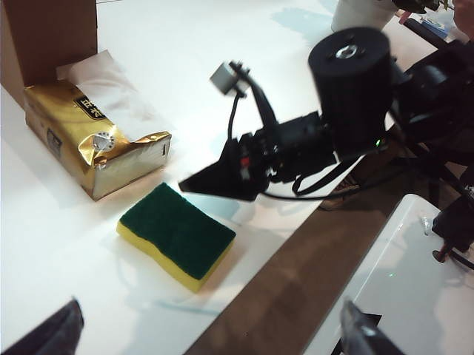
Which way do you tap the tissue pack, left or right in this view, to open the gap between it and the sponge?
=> Left.
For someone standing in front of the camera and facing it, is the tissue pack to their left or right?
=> Right.
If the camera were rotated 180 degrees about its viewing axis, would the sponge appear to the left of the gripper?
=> No.
